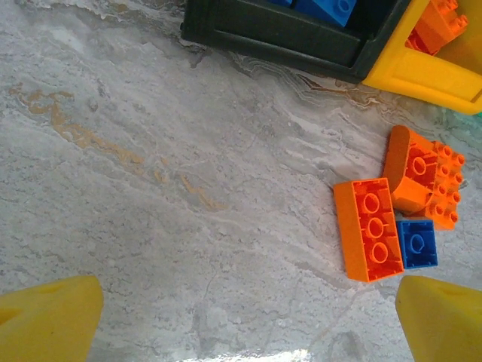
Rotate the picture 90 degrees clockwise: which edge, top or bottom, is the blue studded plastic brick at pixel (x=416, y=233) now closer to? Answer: bottom
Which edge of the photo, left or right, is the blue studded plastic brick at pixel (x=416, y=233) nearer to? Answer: right
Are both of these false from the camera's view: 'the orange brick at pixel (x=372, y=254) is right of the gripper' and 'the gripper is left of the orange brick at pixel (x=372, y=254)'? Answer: no
